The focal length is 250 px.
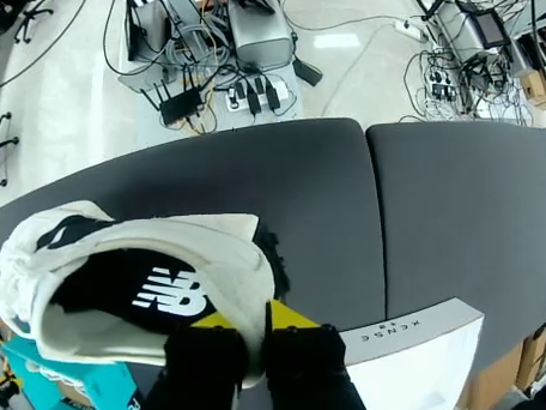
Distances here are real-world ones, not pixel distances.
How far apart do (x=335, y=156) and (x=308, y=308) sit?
0.272 metres

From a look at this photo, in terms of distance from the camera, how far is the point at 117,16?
118.7 cm

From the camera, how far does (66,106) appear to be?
1.205 meters

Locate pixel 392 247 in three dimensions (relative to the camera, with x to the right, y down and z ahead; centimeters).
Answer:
(21.9, 7.5, 42.1)

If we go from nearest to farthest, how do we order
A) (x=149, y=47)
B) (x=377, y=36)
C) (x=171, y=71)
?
1. (x=149, y=47)
2. (x=171, y=71)
3. (x=377, y=36)

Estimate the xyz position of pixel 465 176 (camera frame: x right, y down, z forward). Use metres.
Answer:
(0.407, -0.062, 0.417)

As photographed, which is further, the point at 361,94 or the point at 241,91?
the point at 361,94

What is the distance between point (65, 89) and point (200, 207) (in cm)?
176.9

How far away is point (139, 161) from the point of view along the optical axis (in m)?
0.424

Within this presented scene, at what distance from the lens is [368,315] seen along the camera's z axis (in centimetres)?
42.4

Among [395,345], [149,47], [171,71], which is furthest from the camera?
[171,71]

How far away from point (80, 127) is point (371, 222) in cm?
167.7

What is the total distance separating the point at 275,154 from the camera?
0.421m

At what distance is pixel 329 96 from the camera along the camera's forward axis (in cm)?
116.9

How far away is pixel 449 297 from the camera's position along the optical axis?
421 mm

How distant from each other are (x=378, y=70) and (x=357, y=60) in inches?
5.12

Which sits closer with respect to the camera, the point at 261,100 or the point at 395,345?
the point at 395,345

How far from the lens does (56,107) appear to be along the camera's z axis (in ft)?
3.954

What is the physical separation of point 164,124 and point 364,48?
114.9cm

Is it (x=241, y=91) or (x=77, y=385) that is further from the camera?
(x=241, y=91)

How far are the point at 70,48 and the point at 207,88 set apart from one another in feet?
4.777

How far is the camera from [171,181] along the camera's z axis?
0.424 m

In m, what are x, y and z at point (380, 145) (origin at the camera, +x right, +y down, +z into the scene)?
(0.194, -0.107, 0.419)
